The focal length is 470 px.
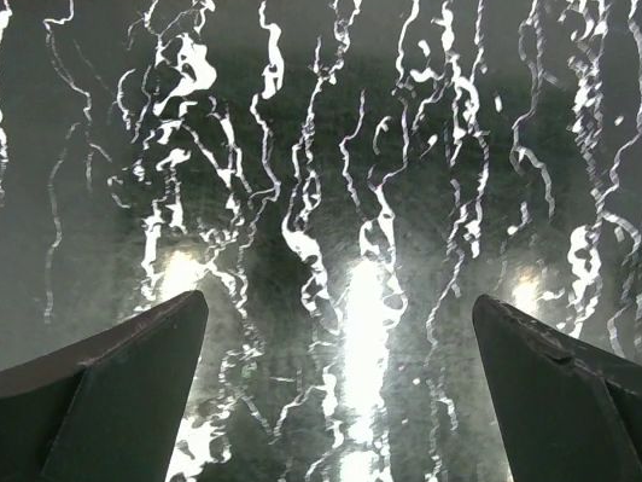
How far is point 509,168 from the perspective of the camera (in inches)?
13.65

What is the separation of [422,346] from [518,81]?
21.1 centimetres

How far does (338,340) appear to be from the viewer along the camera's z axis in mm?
331

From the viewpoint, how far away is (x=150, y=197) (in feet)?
1.050

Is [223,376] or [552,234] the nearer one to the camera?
[223,376]

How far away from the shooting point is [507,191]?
1.136 feet

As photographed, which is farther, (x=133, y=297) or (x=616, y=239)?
(x=616, y=239)

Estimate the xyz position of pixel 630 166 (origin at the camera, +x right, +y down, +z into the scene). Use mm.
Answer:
(245, -59, 357)

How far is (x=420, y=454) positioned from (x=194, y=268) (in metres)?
0.209

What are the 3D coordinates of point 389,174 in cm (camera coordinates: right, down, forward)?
(4.9, -4.8, 33.7)

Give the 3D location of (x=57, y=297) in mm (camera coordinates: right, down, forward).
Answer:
(-171, 37, 313)

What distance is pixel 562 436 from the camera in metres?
0.088

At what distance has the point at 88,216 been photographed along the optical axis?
31.6 centimetres

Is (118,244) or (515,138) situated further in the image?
(515,138)

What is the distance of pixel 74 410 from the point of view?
0.262ft

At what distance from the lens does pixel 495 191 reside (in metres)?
0.345

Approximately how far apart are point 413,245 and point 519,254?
0.083 metres

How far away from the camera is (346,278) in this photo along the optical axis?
1.091 ft

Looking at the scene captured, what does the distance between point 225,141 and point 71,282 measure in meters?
0.136

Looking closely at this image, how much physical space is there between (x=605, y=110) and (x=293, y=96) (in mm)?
243

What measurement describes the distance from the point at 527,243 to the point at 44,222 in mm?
338
